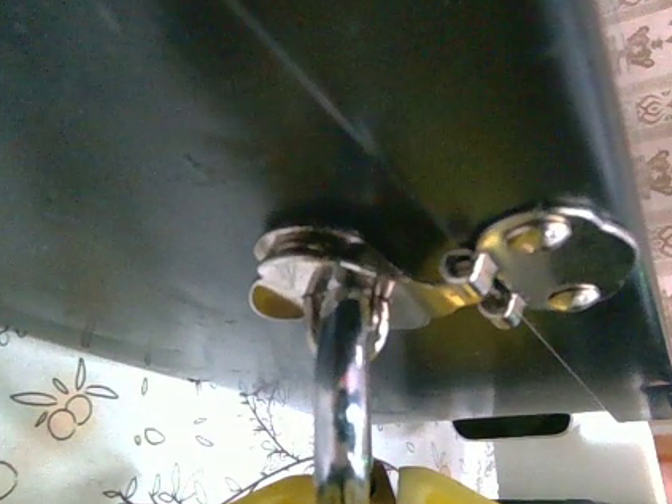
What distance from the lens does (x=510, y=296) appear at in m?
0.071

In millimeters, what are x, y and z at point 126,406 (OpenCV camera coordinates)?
(-38, 28, 112)

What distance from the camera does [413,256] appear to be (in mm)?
68

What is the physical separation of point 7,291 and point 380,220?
5.3 cm

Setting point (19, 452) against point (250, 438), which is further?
point (250, 438)

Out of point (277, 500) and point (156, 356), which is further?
point (156, 356)

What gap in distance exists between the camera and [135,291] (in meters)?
0.082

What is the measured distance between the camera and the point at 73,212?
0.206 ft

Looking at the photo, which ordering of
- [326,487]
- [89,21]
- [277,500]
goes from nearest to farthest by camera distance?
[89,21], [326,487], [277,500]

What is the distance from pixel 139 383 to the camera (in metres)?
0.115

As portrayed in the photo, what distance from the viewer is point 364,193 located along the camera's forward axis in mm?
57

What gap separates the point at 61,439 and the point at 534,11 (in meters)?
0.095

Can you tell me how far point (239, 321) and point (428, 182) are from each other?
0.157ft

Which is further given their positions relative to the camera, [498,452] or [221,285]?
[498,452]

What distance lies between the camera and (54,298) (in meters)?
0.085

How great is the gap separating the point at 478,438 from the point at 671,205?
0.508 meters

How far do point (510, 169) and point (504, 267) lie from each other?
1.6 cm

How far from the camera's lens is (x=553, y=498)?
0.186m

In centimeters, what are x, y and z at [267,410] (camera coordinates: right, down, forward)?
(-1.6, 3.8, 14.8)

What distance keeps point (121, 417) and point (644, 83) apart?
67.7cm

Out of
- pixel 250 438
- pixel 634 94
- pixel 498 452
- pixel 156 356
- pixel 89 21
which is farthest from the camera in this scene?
pixel 634 94

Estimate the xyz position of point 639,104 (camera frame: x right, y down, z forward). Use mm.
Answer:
(316, -154, 641)

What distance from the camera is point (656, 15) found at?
653 millimetres
